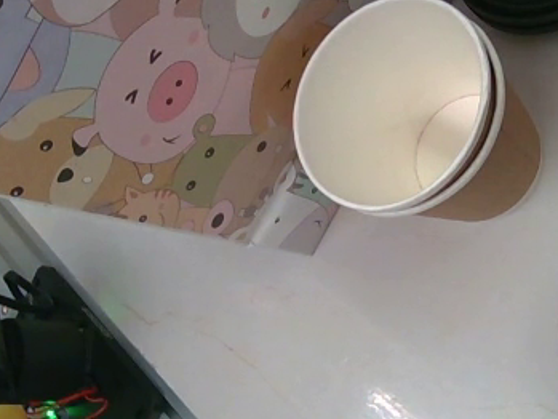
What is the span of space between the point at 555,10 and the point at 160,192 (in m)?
0.20

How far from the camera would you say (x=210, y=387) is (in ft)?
1.37

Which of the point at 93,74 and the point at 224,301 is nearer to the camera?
the point at 93,74

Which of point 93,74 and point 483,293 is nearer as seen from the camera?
point 93,74

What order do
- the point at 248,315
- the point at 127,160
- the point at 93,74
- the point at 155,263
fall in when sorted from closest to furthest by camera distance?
the point at 93,74 → the point at 127,160 → the point at 248,315 → the point at 155,263

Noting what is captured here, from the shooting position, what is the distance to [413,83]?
298 mm

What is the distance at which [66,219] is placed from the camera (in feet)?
1.86

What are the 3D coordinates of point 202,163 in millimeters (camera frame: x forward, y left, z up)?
(286, 34, 20)

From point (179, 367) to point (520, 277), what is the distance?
247 mm

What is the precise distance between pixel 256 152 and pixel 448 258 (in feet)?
0.38

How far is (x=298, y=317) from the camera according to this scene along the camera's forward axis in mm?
382

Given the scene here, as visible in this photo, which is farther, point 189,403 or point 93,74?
point 189,403

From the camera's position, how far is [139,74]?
239 mm

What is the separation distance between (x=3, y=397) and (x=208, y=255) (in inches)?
6.34

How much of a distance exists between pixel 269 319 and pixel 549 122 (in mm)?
203

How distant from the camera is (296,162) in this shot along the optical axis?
33.2 centimetres

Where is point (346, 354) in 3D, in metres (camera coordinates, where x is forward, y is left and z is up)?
(0.355, -0.038, -0.082)

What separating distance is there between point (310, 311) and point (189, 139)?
0.15 metres

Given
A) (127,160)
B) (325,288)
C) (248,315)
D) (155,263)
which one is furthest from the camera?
(155,263)

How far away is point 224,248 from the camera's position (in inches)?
17.08

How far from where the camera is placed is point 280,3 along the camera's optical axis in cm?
26.7

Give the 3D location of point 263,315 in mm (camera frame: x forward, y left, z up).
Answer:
(401, 10, -68)

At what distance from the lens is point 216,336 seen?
424 millimetres
